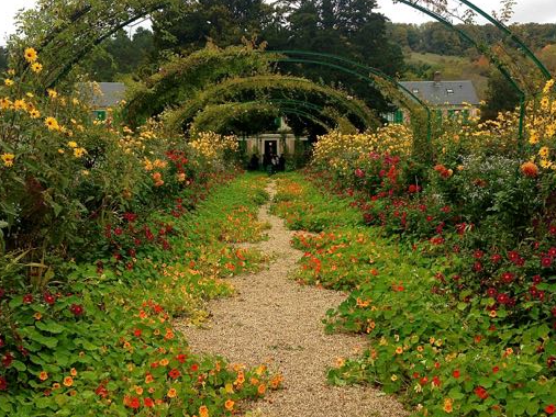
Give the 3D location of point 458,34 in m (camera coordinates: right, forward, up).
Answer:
(2.48, 7.40, 2.39)

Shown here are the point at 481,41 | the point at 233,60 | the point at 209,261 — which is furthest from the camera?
the point at 233,60

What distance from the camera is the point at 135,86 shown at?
9.26 m

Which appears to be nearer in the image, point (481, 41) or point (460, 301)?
point (460, 301)

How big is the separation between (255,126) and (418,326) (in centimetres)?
2398

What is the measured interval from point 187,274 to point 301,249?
90.9 inches

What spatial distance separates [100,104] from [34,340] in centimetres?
422

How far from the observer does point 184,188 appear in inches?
391

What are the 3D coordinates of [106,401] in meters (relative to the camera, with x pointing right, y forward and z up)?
(-0.84, 2.69, -0.95)

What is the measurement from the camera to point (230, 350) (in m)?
3.76

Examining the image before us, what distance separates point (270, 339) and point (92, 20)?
448 cm

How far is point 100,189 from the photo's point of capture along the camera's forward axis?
5144 mm

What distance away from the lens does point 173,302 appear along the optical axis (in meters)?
4.43

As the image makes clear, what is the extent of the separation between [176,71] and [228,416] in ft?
26.1

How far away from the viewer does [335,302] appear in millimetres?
4912

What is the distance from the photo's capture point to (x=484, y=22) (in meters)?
7.12

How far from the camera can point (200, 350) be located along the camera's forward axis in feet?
12.3

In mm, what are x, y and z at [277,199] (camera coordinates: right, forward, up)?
(-10, 12818, 219)

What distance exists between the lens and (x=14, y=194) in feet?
10.0

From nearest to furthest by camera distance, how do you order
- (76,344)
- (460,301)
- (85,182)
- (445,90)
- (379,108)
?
(76,344)
(460,301)
(85,182)
(379,108)
(445,90)

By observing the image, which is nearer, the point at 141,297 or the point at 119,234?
the point at 141,297

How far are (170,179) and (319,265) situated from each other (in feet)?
11.6

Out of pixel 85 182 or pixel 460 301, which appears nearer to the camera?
pixel 460 301
